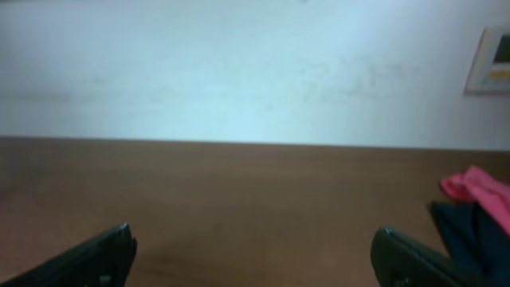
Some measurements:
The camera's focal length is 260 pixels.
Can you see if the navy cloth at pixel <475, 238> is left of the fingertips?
No.
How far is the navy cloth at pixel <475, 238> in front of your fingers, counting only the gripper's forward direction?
193 millimetres.
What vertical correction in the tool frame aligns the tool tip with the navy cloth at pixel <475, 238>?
192 millimetres down.
